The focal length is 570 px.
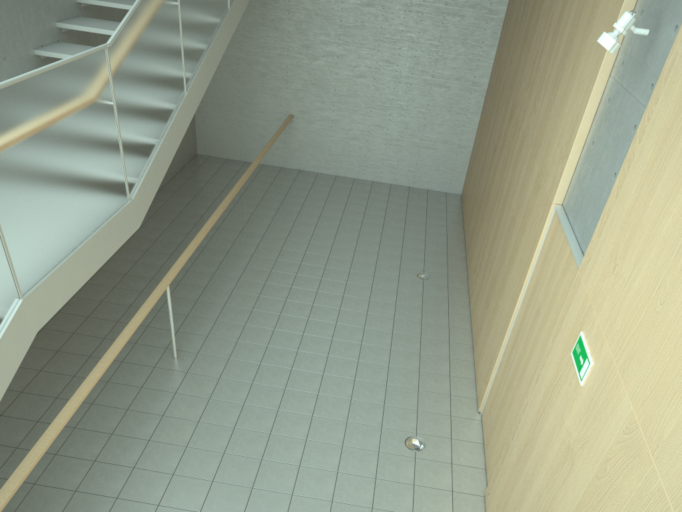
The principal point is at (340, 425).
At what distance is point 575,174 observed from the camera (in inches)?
155

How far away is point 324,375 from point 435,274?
9.20ft

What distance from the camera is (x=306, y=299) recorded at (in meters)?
6.73

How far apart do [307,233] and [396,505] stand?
4959mm

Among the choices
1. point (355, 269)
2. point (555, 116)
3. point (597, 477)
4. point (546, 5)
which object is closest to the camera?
point (597, 477)

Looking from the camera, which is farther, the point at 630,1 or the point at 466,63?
the point at 466,63

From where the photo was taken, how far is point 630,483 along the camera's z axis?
2.32 metres

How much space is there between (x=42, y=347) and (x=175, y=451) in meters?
2.02

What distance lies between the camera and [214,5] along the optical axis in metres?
5.45

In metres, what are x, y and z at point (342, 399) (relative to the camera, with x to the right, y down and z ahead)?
(0.02, -0.26, 5.44)

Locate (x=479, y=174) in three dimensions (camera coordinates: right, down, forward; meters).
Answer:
(1.97, -3.56, 8.03)

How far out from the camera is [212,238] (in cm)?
765

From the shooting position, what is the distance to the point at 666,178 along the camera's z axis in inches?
96.2

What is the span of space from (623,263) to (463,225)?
6612 millimetres

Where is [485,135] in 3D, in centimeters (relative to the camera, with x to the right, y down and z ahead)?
(207, -414, 808)

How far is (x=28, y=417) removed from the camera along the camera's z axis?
15.9ft

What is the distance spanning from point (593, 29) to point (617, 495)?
335 cm

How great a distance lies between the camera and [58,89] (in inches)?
128

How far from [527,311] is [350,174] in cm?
658

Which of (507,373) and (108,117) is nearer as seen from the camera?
(108,117)

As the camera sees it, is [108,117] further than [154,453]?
No

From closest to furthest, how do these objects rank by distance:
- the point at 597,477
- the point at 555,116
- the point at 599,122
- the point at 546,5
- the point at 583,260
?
the point at 597,477 → the point at 583,260 → the point at 599,122 → the point at 555,116 → the point at 546,5

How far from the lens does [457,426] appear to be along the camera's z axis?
533cm
